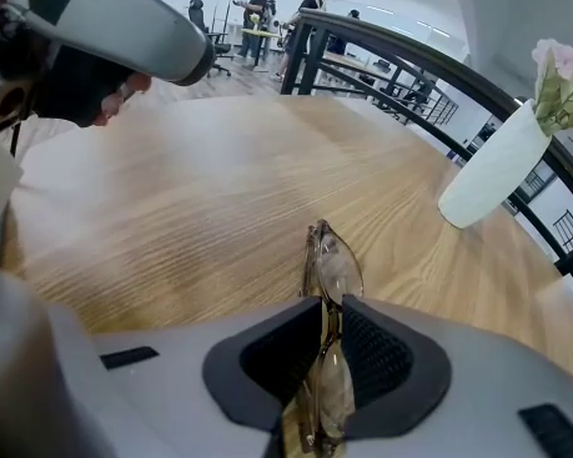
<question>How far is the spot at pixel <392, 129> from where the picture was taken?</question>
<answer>~38.5 centimetres</answer>
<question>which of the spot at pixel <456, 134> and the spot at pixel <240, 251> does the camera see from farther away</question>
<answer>the spot at pixel <456, 134></answer>
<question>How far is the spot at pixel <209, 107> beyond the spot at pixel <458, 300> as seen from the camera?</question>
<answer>~12.0 centimetres</answer>
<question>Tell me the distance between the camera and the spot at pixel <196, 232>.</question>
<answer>~14.3 centimetres</answer>
